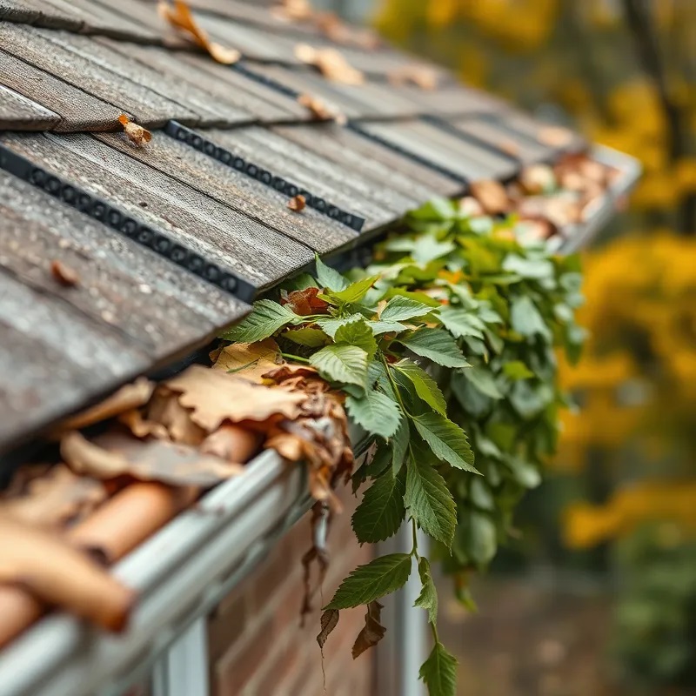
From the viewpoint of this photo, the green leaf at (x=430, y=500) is 0.846m away.
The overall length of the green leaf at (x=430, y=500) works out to 0.064m.
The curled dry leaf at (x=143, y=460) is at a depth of 0.696m.
